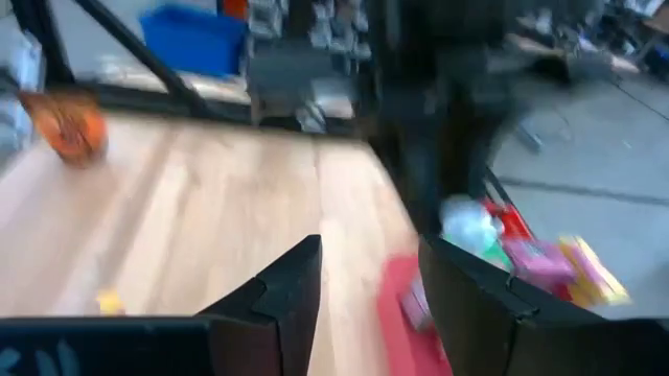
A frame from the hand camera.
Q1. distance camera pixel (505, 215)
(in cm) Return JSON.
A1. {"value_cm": 52.3}

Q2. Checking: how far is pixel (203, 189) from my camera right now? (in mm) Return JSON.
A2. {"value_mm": 489}

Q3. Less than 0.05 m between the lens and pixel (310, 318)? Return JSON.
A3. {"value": false}

